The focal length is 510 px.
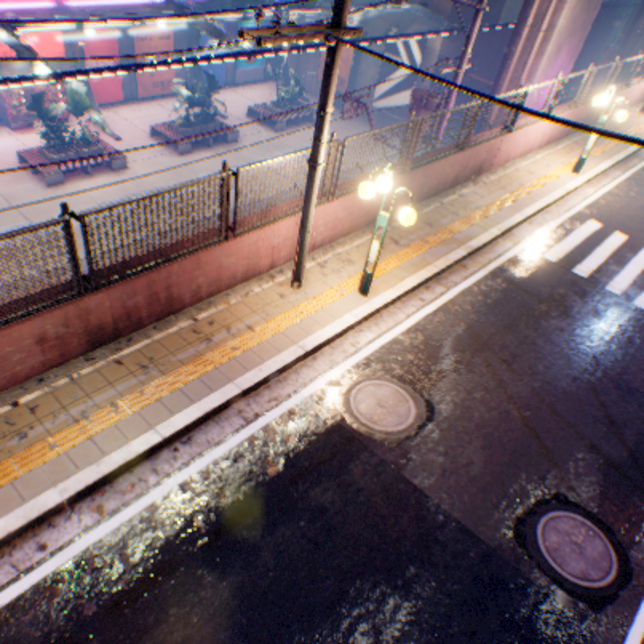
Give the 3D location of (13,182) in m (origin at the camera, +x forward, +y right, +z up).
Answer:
(22.42, -13.49, 5.94)

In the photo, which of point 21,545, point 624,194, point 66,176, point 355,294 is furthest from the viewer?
point 66,176

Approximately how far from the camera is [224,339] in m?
8.28

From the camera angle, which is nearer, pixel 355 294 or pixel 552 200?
pixel 355 294

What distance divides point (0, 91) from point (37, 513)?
87.1ft

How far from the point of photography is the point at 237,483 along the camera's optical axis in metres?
6.51

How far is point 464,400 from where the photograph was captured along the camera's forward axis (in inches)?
332

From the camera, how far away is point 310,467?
272 inches

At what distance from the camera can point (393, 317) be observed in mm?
9832

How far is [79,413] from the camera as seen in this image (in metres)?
6.68

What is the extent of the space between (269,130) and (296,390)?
26.9 metres

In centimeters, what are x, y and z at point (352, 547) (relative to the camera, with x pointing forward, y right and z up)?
(610, 37, -281)

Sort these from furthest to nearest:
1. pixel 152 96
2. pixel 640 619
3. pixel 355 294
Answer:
pixel 152 96
pixel 355 294
pixel 640 619

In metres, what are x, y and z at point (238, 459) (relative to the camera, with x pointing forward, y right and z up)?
(6.80, -1.15, -1.90)

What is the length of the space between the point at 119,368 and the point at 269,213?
3.99m

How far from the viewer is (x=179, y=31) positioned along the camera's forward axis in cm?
3131

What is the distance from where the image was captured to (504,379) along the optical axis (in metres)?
9.01

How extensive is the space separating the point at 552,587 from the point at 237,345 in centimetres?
551

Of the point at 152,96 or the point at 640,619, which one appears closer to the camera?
the point at 640,619

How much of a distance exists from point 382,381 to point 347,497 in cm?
236

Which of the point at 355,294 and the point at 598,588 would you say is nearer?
the point at 598,588

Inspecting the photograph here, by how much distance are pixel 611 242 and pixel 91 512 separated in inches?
541

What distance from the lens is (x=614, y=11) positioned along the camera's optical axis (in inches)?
2130
